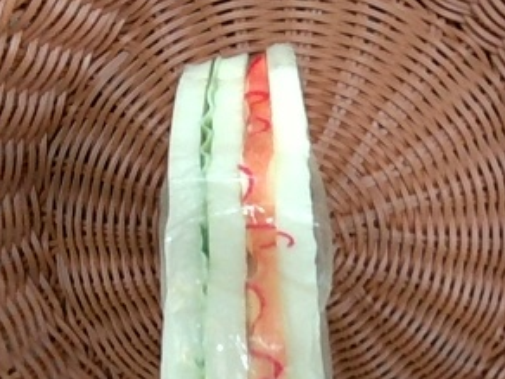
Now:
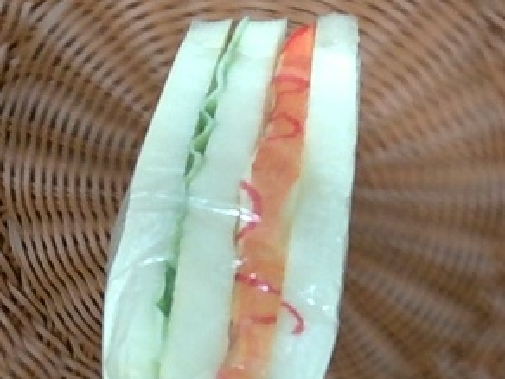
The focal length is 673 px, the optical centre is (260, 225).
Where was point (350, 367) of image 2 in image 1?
out of view
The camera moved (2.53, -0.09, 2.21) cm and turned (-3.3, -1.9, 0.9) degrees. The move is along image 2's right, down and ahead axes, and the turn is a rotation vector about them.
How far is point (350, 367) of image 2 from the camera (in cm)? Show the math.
In image 1: out of view, so can't triangulate
Depth by eye ~ 28.9 cm
